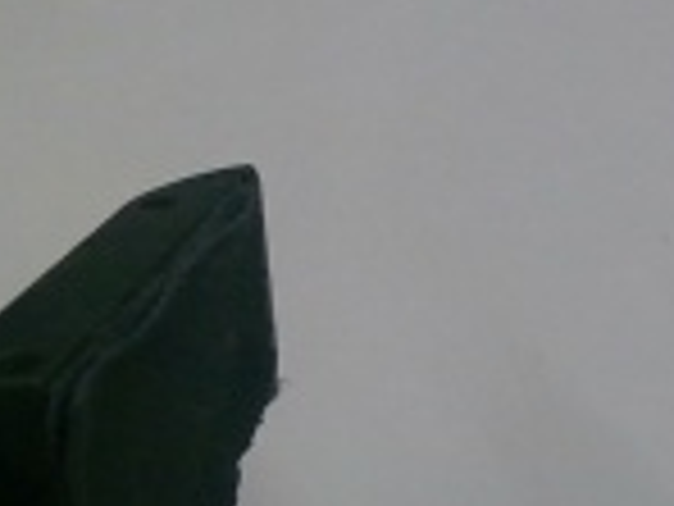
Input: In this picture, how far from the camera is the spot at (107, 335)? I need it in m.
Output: 0.073 metres
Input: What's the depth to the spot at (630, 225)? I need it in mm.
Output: 250 millimetres
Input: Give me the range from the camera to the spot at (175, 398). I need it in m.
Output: 0.082 metres
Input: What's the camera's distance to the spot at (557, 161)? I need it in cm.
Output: 26.2 centimetres
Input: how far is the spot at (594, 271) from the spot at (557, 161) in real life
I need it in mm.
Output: 40 millimetres
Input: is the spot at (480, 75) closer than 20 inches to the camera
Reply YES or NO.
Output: YES
